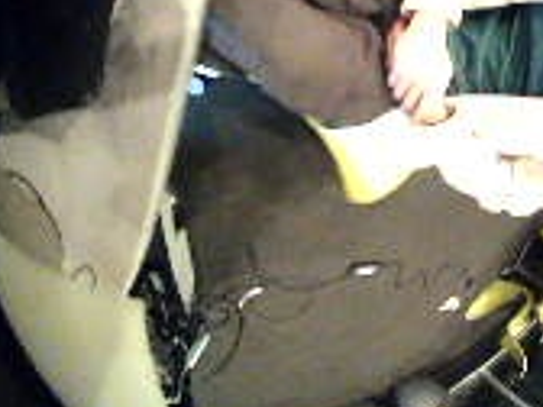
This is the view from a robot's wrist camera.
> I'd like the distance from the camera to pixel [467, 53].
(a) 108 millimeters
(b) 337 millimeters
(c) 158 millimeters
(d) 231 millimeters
(d)
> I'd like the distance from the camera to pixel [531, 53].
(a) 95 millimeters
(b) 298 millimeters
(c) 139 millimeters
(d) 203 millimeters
(c)
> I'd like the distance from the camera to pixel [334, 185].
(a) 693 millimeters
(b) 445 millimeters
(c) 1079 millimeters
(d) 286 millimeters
(c)
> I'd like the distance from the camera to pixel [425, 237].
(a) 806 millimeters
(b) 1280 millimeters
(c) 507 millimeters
(b)
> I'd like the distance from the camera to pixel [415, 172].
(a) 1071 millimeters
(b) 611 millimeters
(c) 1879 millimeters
(a)
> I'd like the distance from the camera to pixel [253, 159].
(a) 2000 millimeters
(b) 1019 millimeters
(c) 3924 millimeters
(b)
